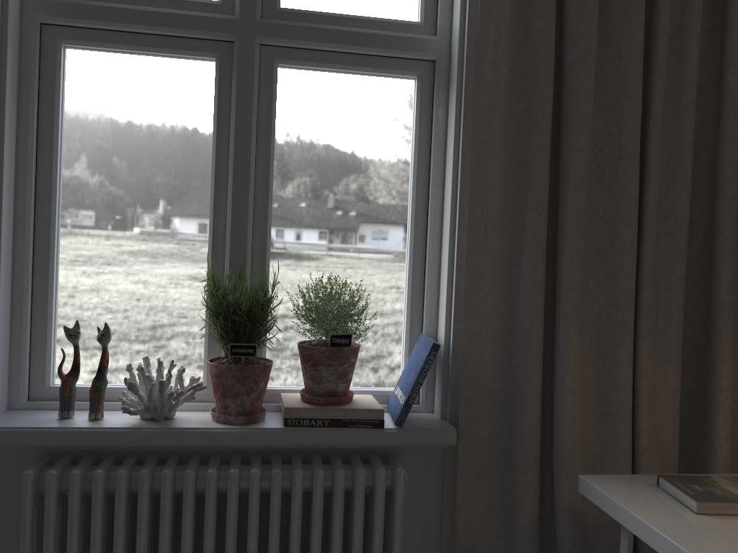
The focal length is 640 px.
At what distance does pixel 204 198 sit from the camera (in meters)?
1.63

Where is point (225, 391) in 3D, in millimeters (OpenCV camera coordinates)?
(-333, 272, 1482)

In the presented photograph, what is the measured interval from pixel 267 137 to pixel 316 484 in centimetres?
86

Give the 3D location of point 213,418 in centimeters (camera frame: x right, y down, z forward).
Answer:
(-37, 34, 151)

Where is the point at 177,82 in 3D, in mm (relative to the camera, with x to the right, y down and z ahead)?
(-483, -485, 1613)

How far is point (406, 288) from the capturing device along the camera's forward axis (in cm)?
172

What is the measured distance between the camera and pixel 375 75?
169cm

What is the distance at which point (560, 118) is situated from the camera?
1534mm

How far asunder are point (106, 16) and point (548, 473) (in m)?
1.54

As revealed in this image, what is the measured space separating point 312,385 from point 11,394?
2.36 feet

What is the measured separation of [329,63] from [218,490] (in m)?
1.08

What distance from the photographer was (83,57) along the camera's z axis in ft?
5.17

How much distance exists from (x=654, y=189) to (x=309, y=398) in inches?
38.3

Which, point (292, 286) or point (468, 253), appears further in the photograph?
point (292, 286)

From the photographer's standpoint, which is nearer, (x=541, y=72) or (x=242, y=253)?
(x=541, y=72)

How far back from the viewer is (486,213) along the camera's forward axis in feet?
4.99

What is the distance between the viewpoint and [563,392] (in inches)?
58.2

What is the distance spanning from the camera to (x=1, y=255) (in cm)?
145

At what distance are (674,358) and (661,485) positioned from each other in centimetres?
37

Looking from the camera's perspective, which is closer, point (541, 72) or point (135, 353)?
point (541, 72)

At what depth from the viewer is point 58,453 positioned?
148 cm
